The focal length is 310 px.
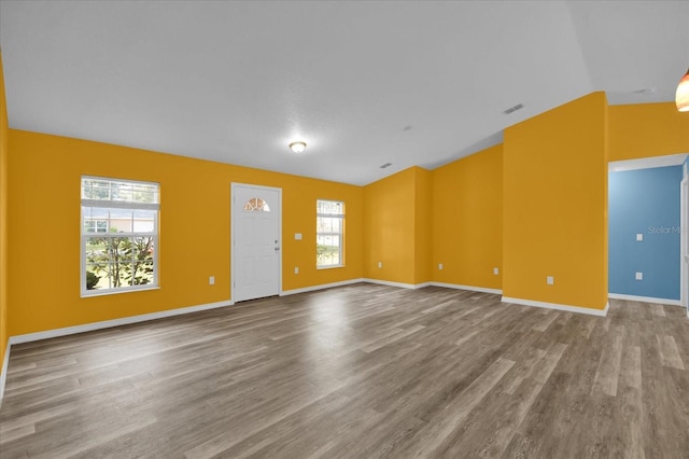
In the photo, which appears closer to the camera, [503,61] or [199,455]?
[199,455]

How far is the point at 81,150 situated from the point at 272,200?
9.40 feet

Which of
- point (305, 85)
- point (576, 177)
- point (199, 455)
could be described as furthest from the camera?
point (576, 177)

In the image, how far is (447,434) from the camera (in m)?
1.87

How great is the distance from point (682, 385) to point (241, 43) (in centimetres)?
455

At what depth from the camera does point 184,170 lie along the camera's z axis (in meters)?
4.78

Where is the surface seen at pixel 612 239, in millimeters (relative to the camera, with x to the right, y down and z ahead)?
(4928, 188, 5762)

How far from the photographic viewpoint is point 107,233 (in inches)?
163

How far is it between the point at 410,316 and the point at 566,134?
3.72 metres

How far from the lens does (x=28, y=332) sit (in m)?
3.54

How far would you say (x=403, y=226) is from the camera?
6.95 metres

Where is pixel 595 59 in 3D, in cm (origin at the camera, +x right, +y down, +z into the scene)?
(299, -201, 371)

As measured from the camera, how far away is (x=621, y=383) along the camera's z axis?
2.53 meters

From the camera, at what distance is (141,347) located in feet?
10.9

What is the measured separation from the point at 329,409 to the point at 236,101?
321cm

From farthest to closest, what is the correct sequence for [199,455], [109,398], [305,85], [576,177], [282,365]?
[576,177]
[305,85]
[282,365]
[109,398]
[199,455]

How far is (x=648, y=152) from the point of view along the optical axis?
4.78 meters

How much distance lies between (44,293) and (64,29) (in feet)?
9.71

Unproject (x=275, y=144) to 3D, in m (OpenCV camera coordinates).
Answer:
(-1.07, -1.30, 4.82)

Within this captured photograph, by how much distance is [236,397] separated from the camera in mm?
2305

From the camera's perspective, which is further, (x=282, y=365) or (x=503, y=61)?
(x=503, y=61)

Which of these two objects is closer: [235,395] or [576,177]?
[235,395]

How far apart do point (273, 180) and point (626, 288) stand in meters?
6.77
